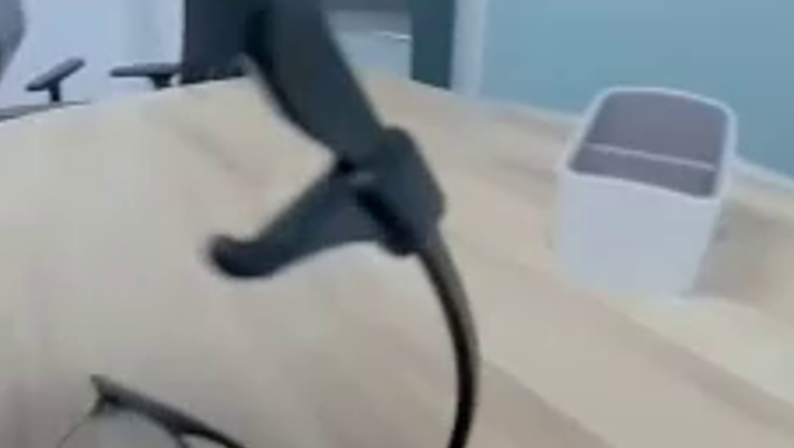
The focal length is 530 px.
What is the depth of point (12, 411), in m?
0.188
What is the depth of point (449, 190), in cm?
43.2
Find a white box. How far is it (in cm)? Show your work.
Pixel: (645, 243)
Endpoints: (562, 178), (718, 204)
Span in pixels = sqrt((718 - 562)^2 + (204 - 178)^2) = 158 px
Physical span: about 8.4 cm
Depth = focal length * physical span / span in pixels = 530 * 8.4 / 158 = 28.2 cm
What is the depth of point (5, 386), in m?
0.201
